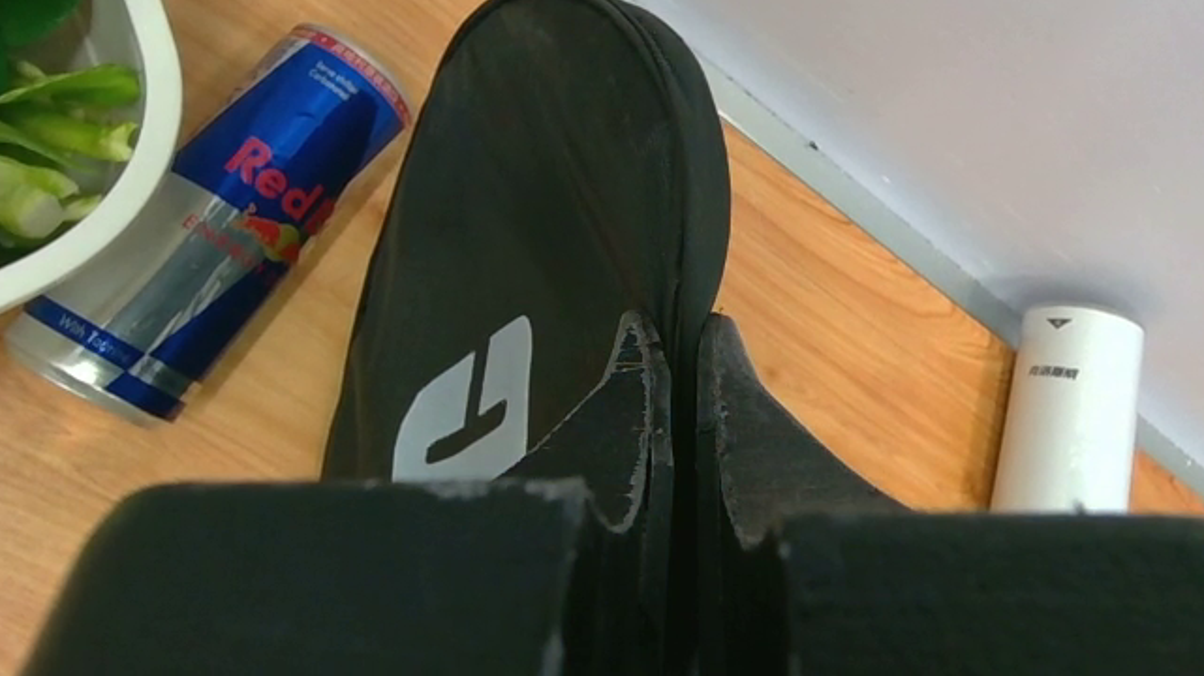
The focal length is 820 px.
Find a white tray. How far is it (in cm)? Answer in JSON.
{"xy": [124, 32], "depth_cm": 22.9}
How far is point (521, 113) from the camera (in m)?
0.197
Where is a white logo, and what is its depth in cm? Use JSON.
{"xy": [466, 421], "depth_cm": 20.7}
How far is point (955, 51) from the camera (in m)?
0.355
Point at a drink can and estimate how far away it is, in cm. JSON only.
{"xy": [124, 333], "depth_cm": 23.0}
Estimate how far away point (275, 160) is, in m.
0.259
